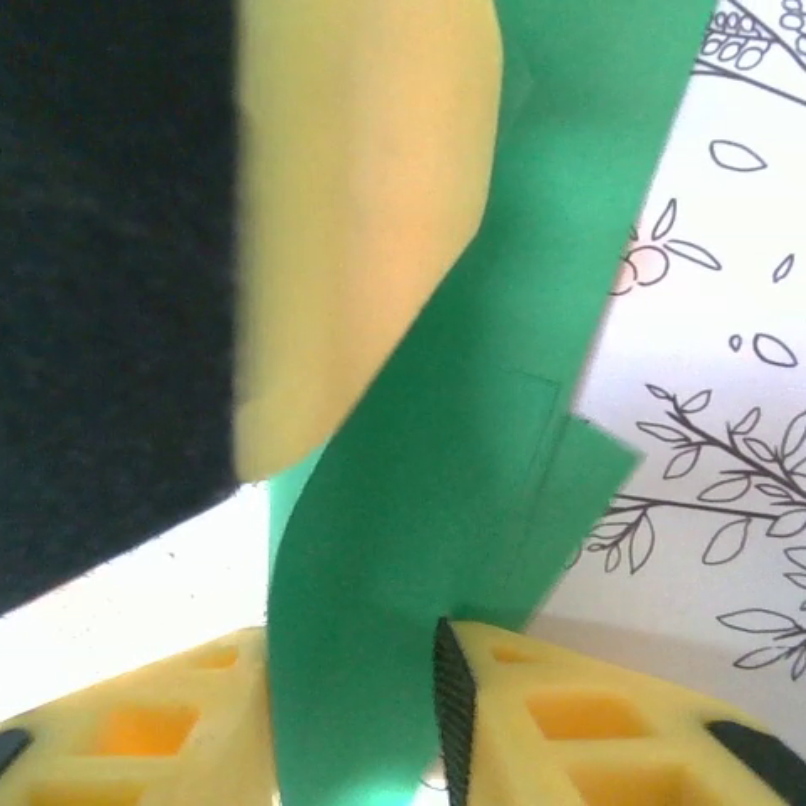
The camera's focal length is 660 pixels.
How far should I advance the hand so its fingertips are level with the green paper near (457, 487)?
6 millimeters
Compute the x-y correction (tool frame, no approach) needed to point the gripper at the green paper near (457, 487).
Options: right by 13 millimeters, down by 23 millimeters | right by 13 millimeters, up by 23 millimeters
right by 13 millimeters, up by 23 millimeters
